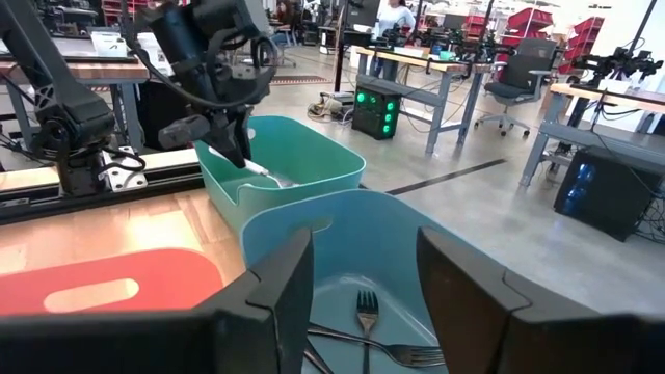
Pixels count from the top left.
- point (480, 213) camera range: 7.7ft
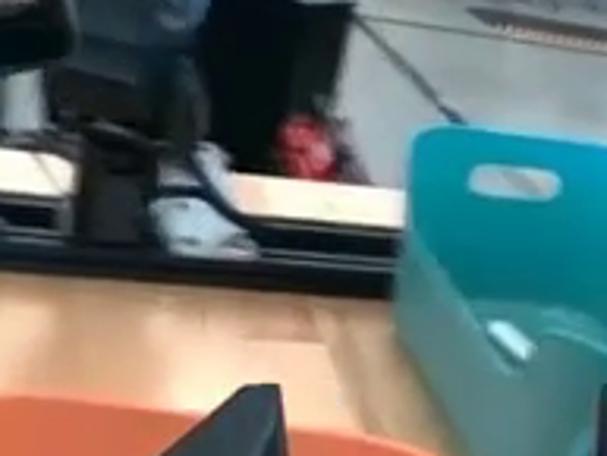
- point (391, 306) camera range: 2.1ft
